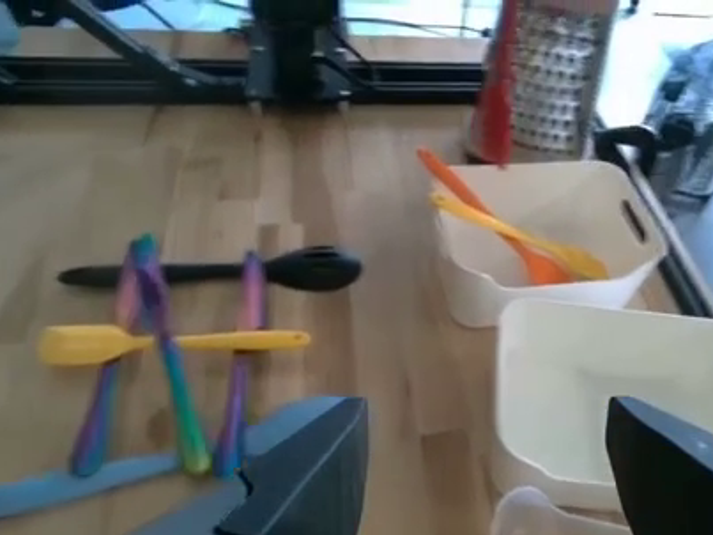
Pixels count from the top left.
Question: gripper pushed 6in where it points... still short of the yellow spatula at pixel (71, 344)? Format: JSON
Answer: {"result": true}

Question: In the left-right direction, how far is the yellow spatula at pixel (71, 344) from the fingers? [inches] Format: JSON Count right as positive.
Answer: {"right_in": -11.7}

